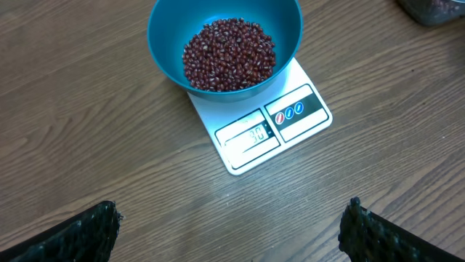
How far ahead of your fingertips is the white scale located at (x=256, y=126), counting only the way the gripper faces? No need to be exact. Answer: 205 mm
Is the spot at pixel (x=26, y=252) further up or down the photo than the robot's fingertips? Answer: down
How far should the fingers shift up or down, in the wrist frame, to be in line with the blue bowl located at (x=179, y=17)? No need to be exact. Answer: up 71 mm
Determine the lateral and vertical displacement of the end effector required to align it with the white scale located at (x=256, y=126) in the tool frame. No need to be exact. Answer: right 29 mm, down 55 mm
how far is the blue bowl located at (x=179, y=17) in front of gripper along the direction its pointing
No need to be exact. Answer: 259 mm
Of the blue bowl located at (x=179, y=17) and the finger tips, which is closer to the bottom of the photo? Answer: the finger tips
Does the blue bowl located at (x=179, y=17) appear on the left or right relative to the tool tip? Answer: left
